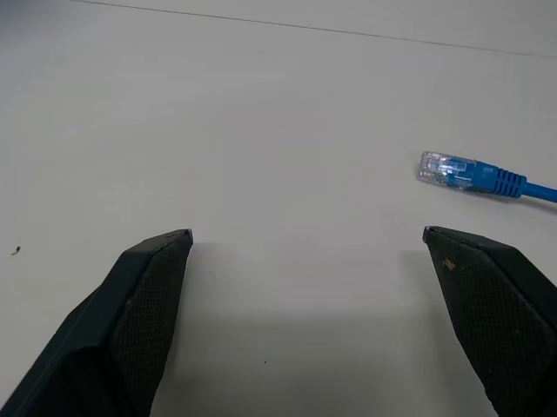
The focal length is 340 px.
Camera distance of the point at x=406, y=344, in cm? 9.3 cm
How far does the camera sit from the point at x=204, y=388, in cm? 8.6 cm
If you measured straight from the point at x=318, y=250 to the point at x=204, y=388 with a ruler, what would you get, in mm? 52 mm
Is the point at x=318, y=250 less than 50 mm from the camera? No
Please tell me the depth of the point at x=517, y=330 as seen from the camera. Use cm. 6.3 cm
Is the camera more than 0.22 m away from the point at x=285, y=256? No
